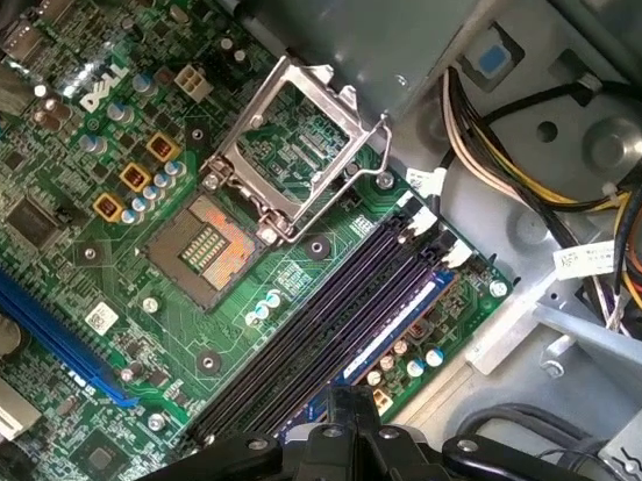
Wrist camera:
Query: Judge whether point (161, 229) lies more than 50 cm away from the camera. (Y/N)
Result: N
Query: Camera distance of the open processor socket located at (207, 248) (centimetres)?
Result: 21.3 cm or so.
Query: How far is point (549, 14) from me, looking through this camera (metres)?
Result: Its depth is about 0.218 m.
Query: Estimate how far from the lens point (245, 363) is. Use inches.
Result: 8.3 in, roughly.
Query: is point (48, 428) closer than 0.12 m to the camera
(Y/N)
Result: N
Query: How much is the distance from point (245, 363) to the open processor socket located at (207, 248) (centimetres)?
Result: Approximately 5.6 cm.
